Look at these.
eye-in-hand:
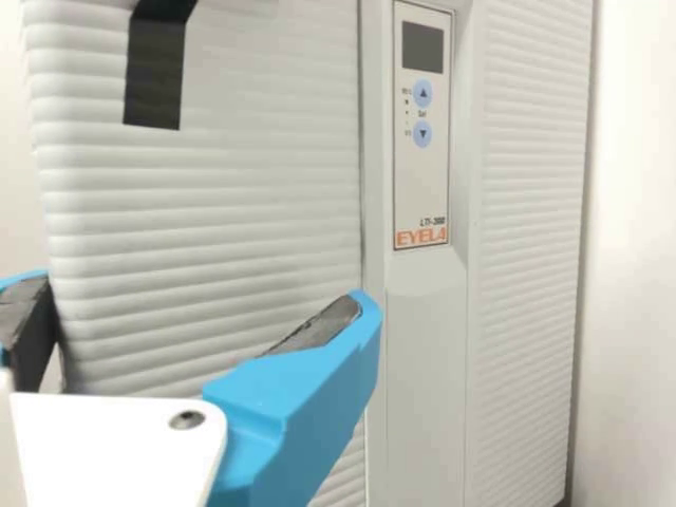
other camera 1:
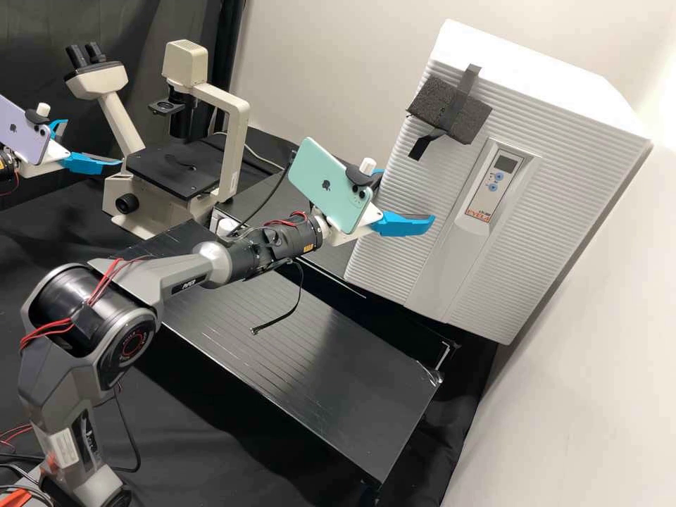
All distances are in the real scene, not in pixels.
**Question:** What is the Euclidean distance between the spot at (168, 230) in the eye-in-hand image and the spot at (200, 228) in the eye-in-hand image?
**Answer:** Roughly 0.009 metres

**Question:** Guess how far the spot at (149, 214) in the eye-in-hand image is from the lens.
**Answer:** Roughly 0.136 metres

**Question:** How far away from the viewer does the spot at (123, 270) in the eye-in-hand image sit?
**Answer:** Roughly 0.133 metres

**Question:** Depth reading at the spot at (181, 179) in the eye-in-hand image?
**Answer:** Roughly 0.141 metres

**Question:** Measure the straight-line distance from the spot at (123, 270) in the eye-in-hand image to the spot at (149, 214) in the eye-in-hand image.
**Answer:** Roughly 0.017 metres

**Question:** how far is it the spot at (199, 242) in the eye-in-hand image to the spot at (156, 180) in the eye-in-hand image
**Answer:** Roughly 0.022 metres

